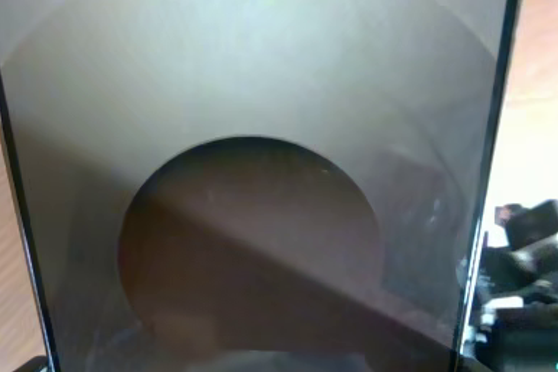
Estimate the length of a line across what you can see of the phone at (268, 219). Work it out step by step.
Real span ≈ 7.4 cm
Edges: (20, 219), (479, 219)
Span in the image = 479 - 20 = 459 px
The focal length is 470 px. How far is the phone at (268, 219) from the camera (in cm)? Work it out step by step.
Distance = focal length * real span / span in the image = 470 * 7.4 / 459 = 7.6 cm
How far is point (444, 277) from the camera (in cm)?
7.9
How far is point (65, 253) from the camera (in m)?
0.078
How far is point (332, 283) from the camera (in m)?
0.080
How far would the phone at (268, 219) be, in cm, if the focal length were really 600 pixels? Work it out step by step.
Distance = focal length * real span / span in the image = 600 * 7.4 / 459 = 9.7 cm
